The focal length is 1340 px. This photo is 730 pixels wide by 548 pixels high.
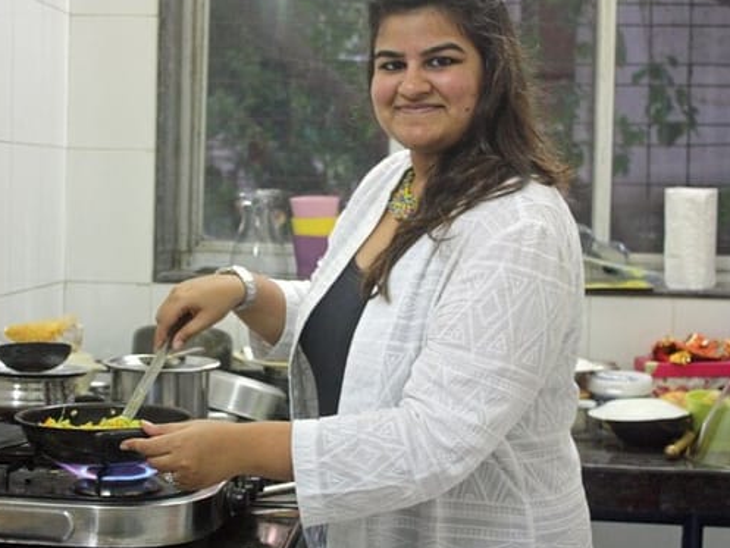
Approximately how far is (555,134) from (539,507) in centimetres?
164

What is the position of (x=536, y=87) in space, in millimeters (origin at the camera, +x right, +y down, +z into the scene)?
(216, -234, 1682)

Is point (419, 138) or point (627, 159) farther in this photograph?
point (627, 159)

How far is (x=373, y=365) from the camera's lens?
1.52m

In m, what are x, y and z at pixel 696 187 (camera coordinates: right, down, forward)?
(0.76, -0.20, 3.06)

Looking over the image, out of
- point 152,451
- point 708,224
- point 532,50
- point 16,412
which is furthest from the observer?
point 708,224

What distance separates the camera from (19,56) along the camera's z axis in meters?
2.67

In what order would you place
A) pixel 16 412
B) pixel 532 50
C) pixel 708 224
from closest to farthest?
pixel 532 50 → pixel 16 412 → pixel 708 224

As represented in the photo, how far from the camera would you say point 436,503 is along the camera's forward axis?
1.52 meters

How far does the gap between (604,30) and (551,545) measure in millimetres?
1760

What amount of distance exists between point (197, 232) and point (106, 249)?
240 millimetres

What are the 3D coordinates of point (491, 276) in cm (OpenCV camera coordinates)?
(13, 0, 142)

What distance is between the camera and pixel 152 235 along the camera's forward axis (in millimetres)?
3047

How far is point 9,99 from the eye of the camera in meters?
2.60

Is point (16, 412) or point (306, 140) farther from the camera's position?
point (306, 140)

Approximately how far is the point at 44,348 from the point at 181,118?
1043 mm

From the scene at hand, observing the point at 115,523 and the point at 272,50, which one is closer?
the point at 115,523

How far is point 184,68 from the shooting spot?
3.12 m

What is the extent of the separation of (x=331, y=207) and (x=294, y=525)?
1.33m

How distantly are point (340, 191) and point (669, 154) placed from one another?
762 millimetres

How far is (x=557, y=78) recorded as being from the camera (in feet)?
10.1

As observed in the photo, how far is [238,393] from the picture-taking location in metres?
2.37

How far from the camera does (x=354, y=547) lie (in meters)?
1.56
